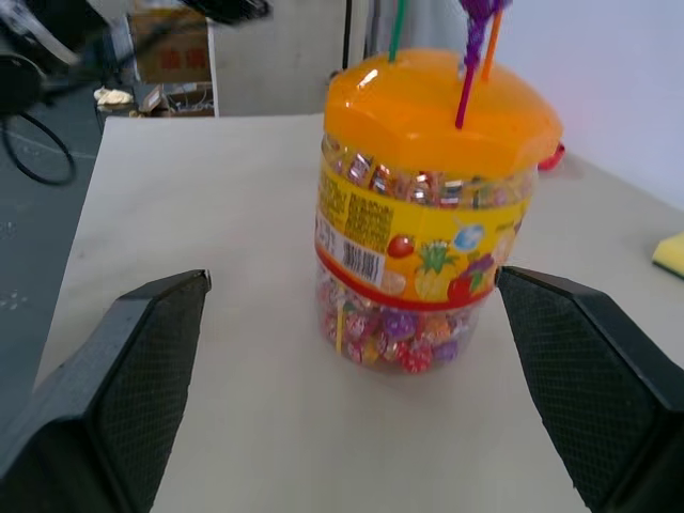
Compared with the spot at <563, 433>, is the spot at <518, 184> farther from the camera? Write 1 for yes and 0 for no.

1

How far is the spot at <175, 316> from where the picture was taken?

About 8.1 centimeters

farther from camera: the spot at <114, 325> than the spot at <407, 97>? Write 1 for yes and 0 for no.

0

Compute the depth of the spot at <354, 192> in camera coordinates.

About 25.9 centimeters

